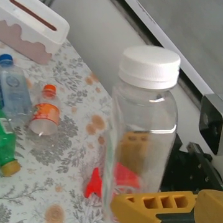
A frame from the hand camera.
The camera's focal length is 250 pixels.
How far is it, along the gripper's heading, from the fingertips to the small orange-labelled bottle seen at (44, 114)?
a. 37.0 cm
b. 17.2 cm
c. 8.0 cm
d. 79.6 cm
a.

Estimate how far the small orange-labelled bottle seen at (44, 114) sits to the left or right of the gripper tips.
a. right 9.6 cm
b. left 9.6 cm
b.

